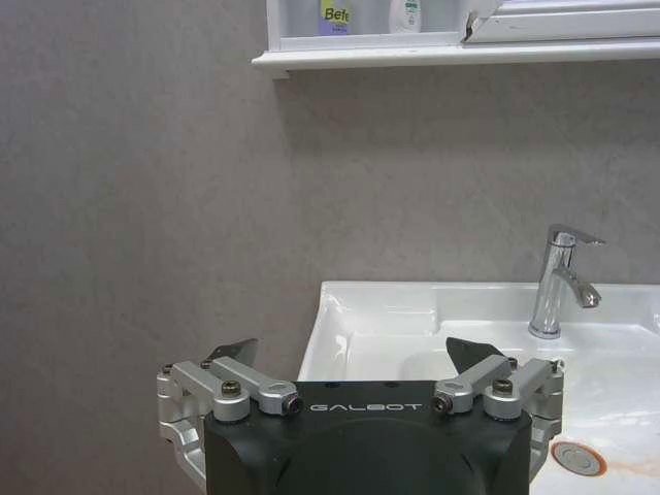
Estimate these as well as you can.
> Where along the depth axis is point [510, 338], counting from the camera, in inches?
Around 27.0 in.
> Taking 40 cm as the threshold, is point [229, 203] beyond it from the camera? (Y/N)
Y.
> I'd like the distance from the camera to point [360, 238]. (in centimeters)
Around 74.5 cm.
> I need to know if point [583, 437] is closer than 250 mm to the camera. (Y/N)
N.
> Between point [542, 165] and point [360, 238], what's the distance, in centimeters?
That's roughly 33.5 cm.
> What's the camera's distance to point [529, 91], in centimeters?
It's 65.0 cm away.
